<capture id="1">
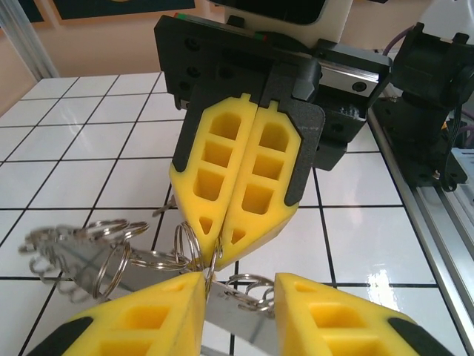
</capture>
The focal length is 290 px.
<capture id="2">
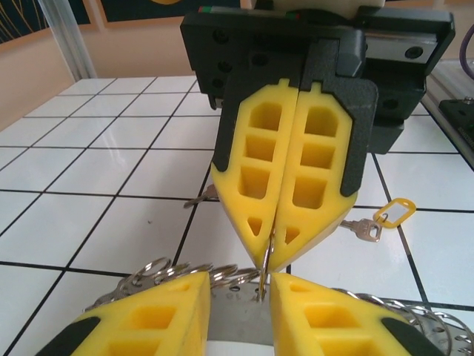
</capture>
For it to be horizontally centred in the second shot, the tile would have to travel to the right.
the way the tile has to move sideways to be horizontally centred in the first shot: left.
